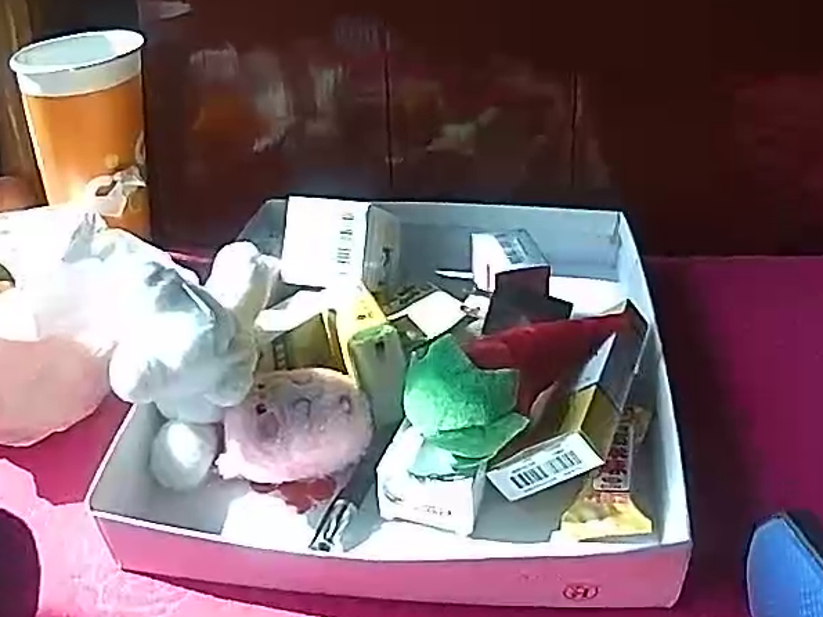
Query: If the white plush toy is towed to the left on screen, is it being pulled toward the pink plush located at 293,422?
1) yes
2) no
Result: 2)
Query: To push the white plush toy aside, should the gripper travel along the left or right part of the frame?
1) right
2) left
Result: 2)
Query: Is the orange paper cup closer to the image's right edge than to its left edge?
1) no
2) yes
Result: 1)
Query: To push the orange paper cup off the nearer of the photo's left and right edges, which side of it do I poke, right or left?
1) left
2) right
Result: 2)
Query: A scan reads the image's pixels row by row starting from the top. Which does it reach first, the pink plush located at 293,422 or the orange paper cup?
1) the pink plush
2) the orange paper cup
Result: 2)
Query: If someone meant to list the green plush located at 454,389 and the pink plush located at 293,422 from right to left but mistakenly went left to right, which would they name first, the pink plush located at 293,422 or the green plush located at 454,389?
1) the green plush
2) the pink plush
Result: 2)
